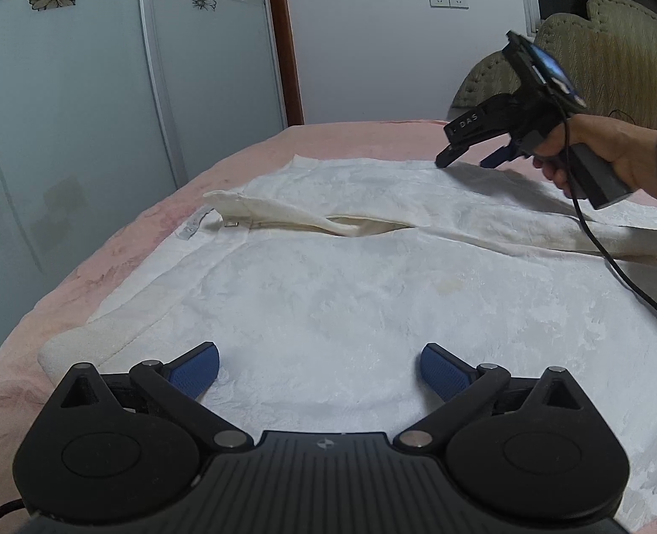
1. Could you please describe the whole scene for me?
A large white cloth with folded layers lies on a bed covered in pink fabric, with a studded headboard behind it. A hand at the right holds a black handheld device with a cable, while a black gripper with blue pads fills the bottom of the view. Pale sliding panels and a plain light wall are in the background.
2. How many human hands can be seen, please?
There is one human hand in view.
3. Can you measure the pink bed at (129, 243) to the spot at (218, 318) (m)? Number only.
0.180
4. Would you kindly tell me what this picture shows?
The picture shows a white cloth spread over a pink-covered bed, with a black gripper in the foreground and a hand holding another black device at the right.
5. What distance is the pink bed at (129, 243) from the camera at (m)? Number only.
0.279
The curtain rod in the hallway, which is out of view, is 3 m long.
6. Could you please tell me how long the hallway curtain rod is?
The hallway curtain rod is 3 m long.
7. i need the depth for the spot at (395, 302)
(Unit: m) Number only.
0.179
